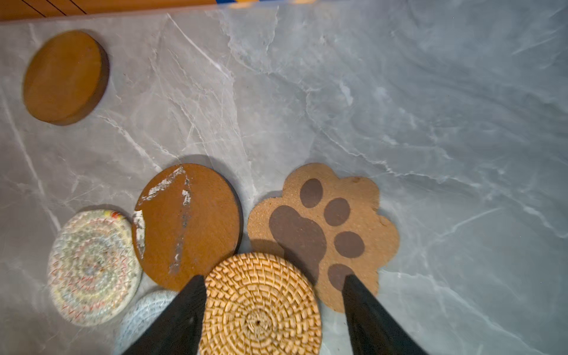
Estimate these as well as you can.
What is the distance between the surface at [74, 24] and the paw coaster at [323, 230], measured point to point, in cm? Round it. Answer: 39
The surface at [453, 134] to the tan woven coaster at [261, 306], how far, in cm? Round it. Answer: 22
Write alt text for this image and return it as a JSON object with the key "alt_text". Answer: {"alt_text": "Several coasters, including a paw-shaped one and a woven one, on a grey marbled surface, with dark gripper fingers at the bottom edge."}
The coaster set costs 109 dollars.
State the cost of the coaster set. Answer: 109 dollars
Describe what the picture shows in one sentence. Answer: An assortment of coasters, mostly round plus one shaped like a paw, lies on a grey marbled surface in front of a dark gripper.
